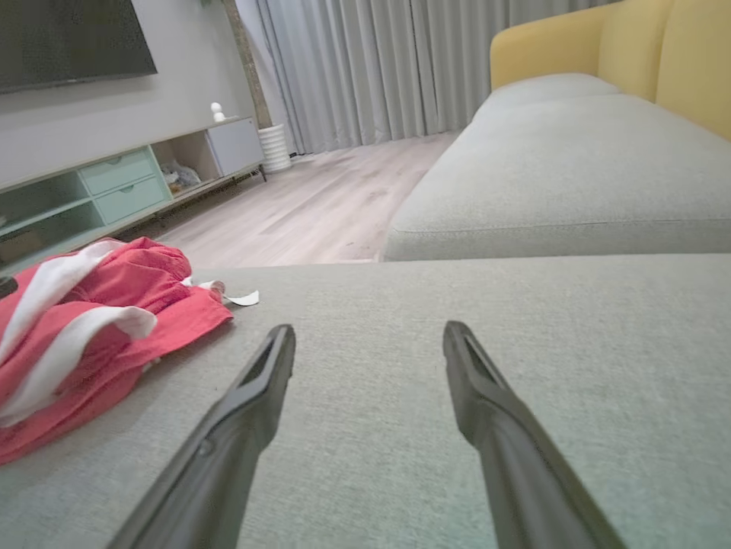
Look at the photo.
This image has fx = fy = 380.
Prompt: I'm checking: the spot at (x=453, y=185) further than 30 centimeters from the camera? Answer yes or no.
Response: yes

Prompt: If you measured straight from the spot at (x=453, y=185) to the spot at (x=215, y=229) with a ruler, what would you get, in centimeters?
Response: I'd say 174.0 centimeters.

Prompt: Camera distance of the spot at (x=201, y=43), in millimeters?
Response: Roughly 2892 millimeters.

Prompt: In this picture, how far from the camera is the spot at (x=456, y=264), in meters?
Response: Roughly 0.358 meters.

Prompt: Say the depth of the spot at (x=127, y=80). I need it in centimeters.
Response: That's 236.8 centimeters.

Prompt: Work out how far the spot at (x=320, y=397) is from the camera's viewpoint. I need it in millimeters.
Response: The camera is 210 millimeters from the spot at (x=320, y=397).

